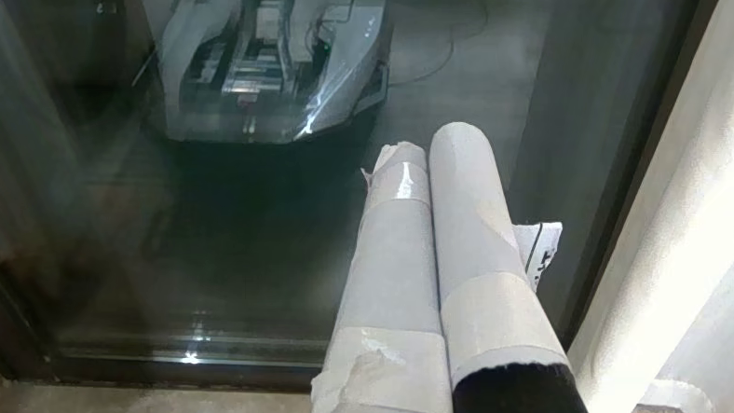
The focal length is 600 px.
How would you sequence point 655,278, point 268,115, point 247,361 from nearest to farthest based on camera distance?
point 655,278 < point 268,115 < point 247,361

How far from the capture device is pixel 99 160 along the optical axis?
734mm

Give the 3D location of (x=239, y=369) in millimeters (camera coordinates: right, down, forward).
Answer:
(-212, 271, 1000)

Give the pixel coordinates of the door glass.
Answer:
[59, 137]

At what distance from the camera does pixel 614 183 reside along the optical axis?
663mm

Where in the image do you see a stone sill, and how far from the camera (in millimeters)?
(153, 409), 1005 millimeters

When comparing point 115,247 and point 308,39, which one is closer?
point 308,39

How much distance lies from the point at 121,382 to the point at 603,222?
2.718 feet

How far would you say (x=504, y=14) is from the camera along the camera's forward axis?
551mm

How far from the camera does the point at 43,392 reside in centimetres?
103.9

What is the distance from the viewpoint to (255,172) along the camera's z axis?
72.8 centimetres

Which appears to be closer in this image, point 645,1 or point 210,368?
point 645,1

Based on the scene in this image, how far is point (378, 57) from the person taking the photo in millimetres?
599

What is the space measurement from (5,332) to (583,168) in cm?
90.6

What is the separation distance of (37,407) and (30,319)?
0.554 feet

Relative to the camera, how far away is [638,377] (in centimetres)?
55.5

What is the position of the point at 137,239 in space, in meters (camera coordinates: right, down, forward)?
(-0.318, 0.046, 0.834)

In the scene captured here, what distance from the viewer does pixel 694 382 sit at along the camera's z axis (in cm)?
97.1

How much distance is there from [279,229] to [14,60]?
0.36m
